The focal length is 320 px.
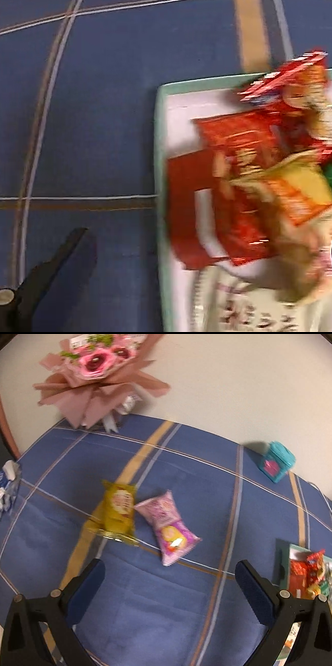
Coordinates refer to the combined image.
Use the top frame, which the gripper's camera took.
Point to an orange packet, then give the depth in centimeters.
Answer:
(296, 198), 16.7 centimeters

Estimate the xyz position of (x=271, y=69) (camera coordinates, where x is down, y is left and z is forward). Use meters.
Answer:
(-0.087, -0.094, 0.267)

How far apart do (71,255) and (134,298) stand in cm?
13.9

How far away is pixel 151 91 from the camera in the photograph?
0.916 ft

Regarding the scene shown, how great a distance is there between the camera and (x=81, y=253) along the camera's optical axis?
99 millimetres

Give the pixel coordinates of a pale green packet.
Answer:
(260, 327)

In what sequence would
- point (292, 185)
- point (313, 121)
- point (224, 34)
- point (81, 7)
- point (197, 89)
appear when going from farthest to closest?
point (81, 7)
point (224, 34)
point (197, 89)
point (313, 121)
point (292, 185)

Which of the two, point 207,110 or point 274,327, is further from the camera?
point 207,110

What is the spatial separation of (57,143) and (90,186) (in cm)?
5.8

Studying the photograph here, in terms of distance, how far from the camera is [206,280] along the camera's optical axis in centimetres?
20.0

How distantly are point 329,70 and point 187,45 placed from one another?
5.42 inches

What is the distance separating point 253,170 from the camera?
8.68 inches

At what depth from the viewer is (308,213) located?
164mm

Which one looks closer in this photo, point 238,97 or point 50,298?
point 50,298

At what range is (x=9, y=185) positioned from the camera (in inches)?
10.62

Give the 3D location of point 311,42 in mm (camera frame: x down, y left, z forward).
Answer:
(-122, -141, 270)

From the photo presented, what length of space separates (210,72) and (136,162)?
106 millimetres

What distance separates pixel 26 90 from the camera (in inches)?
12.21

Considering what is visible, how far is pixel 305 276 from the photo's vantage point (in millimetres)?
162
